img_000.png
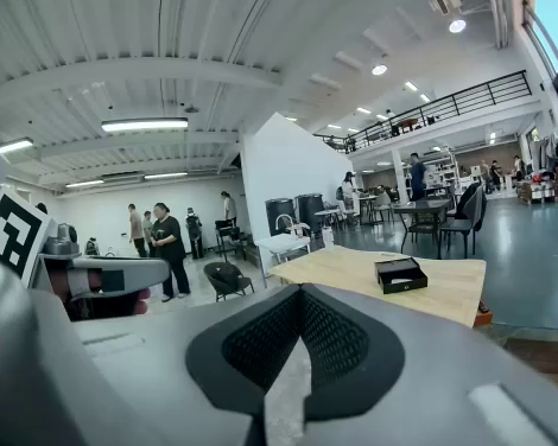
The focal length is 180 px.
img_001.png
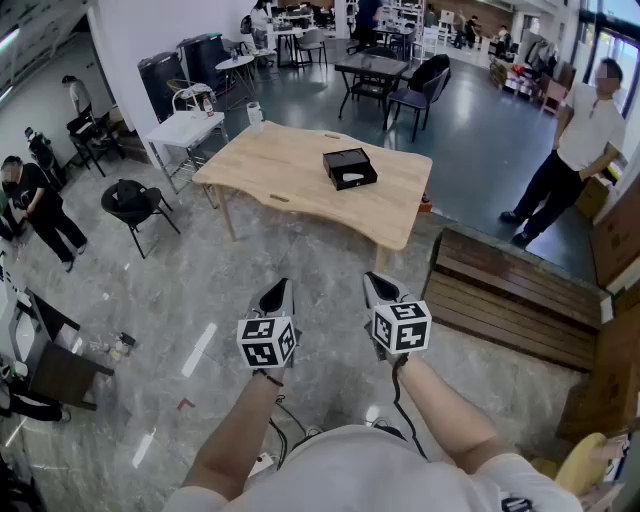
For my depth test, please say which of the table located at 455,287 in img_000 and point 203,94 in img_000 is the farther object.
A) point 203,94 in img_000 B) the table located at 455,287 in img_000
A) point 203,94 in img_000
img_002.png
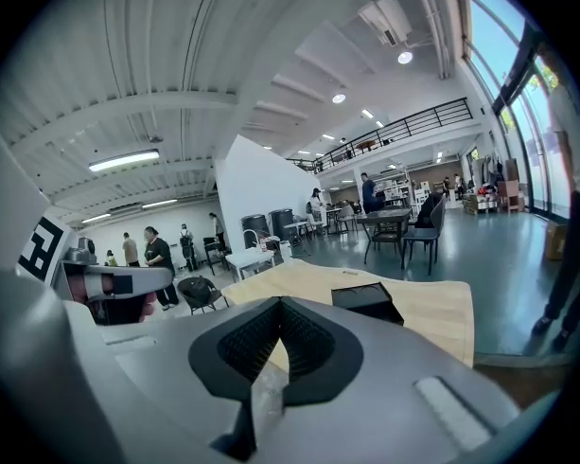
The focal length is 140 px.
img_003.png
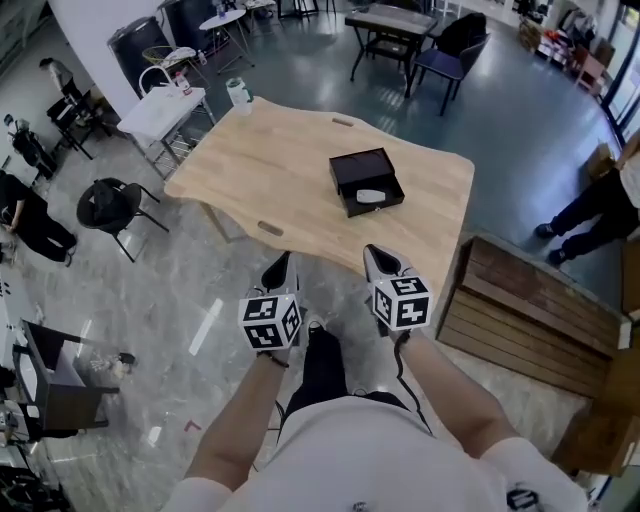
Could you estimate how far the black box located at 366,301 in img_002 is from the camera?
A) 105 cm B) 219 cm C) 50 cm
C) 50 cm
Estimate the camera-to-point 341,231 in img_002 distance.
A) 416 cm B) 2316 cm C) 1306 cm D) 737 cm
A) 416 cm
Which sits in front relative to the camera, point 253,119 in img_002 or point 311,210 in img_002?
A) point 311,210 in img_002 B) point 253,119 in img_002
A) point 311,210 in img_002
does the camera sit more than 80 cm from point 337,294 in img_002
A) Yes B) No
B) No
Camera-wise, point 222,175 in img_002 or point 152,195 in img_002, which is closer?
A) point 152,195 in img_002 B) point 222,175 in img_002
B) point 222,175 in img_002
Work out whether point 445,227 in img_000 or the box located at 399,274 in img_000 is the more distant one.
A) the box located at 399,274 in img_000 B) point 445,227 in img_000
B) point 445,227 in img_000
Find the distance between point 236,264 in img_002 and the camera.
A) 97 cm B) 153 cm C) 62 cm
B) 153 cm
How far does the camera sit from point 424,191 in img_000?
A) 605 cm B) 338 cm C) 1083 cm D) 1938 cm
B) 338 cm
